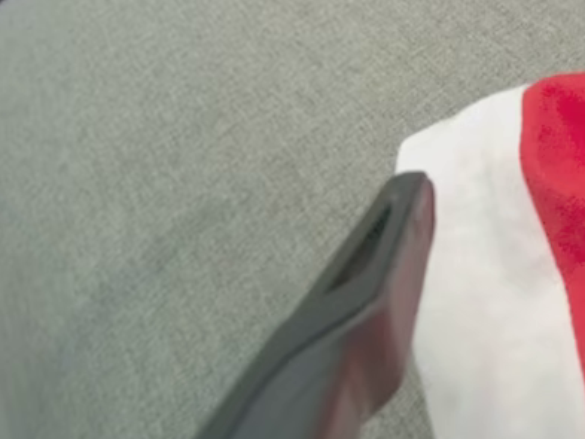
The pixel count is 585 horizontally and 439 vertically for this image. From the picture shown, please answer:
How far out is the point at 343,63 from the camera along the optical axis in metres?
0.277

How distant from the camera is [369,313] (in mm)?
87

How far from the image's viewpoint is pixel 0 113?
0.368 meters

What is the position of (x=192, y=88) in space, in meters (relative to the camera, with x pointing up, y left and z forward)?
(0.051, 0.037, 0.307)

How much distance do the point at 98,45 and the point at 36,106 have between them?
0.117 ft

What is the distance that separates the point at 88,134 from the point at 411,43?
13.1 centimetres

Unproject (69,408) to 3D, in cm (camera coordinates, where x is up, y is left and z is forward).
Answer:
(-5.3, 6.0, 25.1)

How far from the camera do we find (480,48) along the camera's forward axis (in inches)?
9.83

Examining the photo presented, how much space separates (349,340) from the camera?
8.5cm

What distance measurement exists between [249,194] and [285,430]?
0.608 ft

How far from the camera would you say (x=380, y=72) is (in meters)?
0.265

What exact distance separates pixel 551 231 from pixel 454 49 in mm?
133

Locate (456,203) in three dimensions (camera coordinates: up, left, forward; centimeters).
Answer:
(0.3, -3.2, 15.0)

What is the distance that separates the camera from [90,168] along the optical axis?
30.9cm

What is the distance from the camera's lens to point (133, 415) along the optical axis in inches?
9.23

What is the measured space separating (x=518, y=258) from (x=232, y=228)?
0.127 m

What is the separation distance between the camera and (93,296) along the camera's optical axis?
0.884 feet
